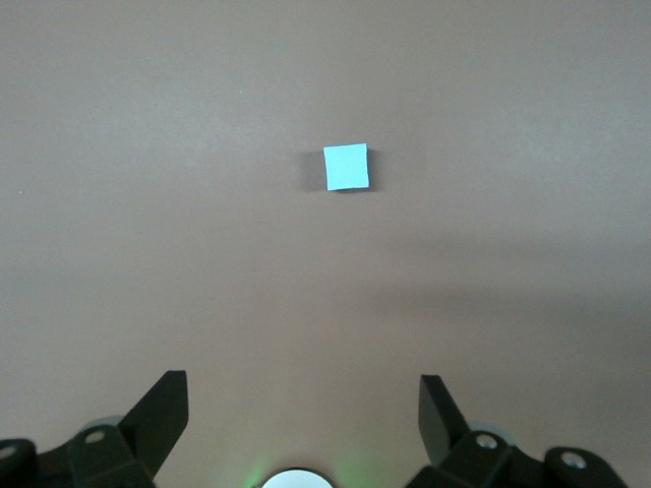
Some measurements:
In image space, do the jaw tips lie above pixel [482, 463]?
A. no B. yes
B
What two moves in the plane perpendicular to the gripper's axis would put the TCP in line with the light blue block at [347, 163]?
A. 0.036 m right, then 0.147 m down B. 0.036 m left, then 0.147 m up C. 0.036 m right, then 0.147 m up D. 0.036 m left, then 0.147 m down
C
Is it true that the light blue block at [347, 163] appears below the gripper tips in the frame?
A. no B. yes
A
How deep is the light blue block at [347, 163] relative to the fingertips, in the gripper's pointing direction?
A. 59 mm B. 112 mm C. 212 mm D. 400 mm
D
